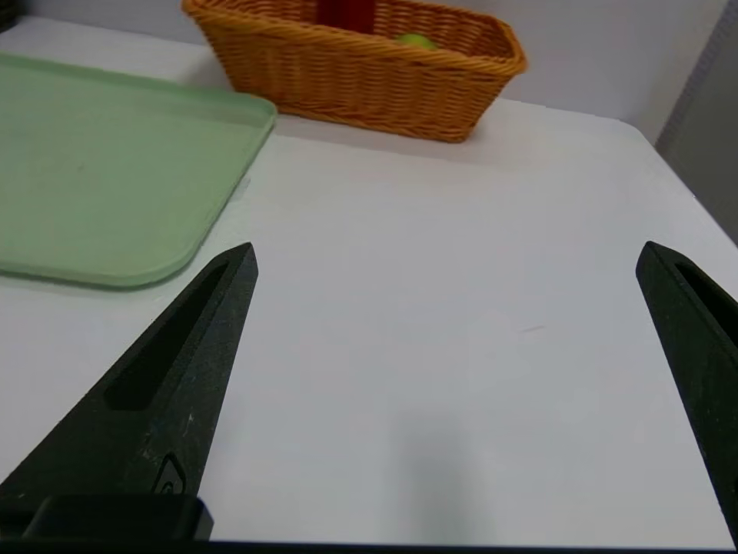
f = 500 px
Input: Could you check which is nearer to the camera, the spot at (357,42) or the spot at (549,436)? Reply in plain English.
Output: The spot at (549,436), by the look of it.
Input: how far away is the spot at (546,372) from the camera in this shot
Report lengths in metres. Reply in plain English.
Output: About 0.256 m.
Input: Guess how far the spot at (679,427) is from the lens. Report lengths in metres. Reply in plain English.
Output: Approximately 0.236 m.
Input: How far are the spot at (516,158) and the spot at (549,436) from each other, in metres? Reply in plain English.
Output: I'd say 0.307 m.
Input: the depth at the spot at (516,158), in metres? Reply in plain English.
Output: I'd estimate 0.463 m.
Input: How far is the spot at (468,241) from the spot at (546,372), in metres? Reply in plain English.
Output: They're about 0.117 m apart.
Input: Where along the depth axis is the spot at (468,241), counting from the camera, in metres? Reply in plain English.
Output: Its depth is about 0.343 m.
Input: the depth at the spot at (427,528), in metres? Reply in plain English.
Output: Depth: 0.188 m.
